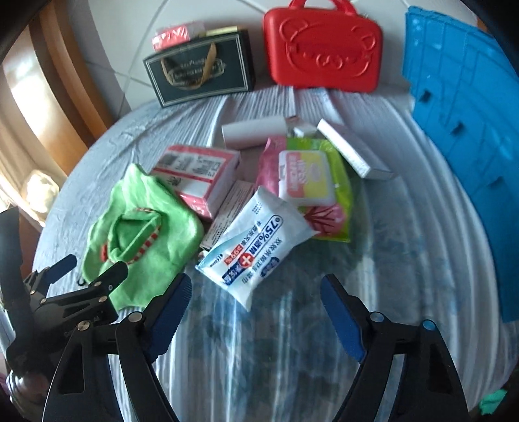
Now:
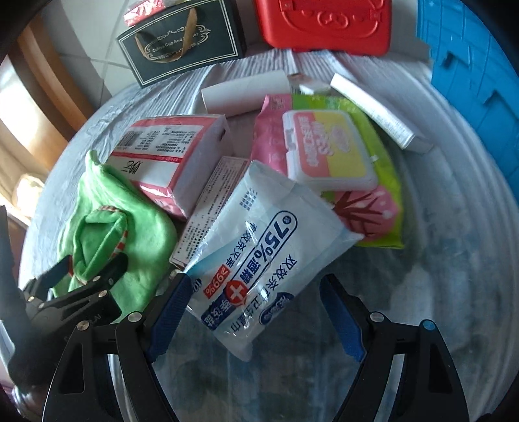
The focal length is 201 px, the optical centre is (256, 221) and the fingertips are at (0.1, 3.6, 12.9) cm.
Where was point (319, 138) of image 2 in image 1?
[301, 172]
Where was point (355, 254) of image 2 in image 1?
[321, 248]
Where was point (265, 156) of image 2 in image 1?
[265, 183]
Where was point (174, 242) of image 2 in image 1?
[202, 234]
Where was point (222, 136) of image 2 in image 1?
[237, 166]
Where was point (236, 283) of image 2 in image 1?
[246, 254]
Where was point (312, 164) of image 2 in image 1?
[294, 189]
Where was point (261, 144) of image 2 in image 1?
[263, 174]
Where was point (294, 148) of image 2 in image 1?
[284, 179]
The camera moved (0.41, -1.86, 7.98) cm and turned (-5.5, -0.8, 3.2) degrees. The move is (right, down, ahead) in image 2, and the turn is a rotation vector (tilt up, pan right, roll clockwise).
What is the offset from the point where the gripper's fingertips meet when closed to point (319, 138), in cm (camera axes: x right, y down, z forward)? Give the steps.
Match in image 1: (301, 172)
Lens distortion: too large to triangulate
Depth ≈ 13.1 cm
Right of the camera ≈ 4.6 cm
Down from the camera ≈ -6.0 cm
Offset = (right, down, depth) - fingertips = (4.6, -6.0, 13.1) - (0.1, 3.6, 12.9) = (4.5, -9.6, 0.2) cm
Is that point where the fingertips would close? no
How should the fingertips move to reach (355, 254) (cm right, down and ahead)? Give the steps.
Match in image 1: (321, 248)
Lens distortion: too large to triangulate
Depth ≈ 12.4 cm
Right of the camera ≈ 6.8 cm
Down from the camera ≈ 2.3 cm
Offset = (right, down, depth) - fingertips = (6.8, 2.3, 12.4) - (0.1, 3.6, 12.9) = (6.7, -1.3, -0.5) cm
Is that point where the fingertips would close? no
